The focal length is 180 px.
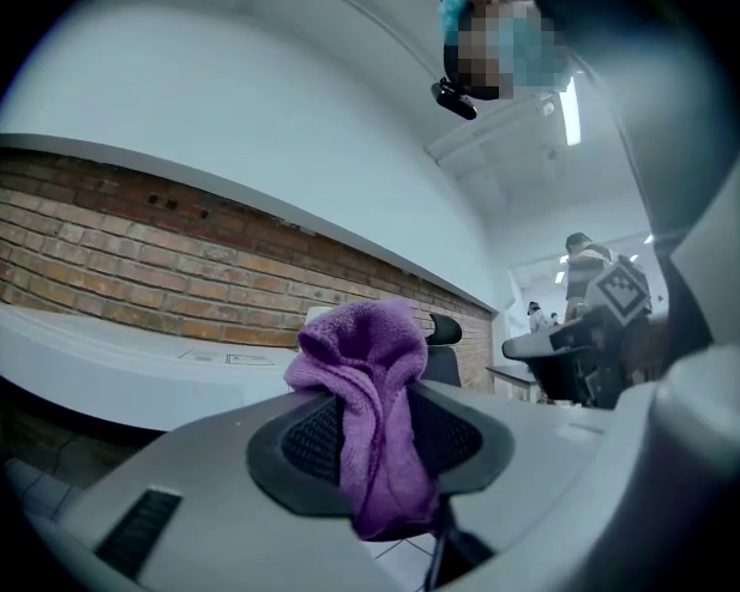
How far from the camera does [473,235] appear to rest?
1866mm

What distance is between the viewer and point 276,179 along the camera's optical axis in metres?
0.479

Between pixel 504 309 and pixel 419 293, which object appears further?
pixel 504 309

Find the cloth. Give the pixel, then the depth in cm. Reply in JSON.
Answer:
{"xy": [371, 406], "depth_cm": 8.7}

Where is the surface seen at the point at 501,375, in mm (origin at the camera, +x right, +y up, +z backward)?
(1093, -672, -1242)

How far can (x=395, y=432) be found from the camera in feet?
0.296

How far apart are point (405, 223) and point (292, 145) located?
646mm

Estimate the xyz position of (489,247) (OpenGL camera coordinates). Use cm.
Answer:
(187.5, 75.7, -247.3)

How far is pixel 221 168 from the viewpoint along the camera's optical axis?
0.365m

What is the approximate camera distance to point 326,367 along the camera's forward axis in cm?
9.0

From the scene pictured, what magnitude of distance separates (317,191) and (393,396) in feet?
2.217

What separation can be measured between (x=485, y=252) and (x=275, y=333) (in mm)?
2542

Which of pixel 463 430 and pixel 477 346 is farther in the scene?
pixel 477 346

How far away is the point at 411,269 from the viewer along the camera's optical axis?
977 mm

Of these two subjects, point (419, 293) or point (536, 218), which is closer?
point (419, 293)

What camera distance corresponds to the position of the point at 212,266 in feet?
1.479

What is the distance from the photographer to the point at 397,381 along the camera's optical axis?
0.322ft

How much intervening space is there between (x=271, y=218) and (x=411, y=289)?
0.834 meters
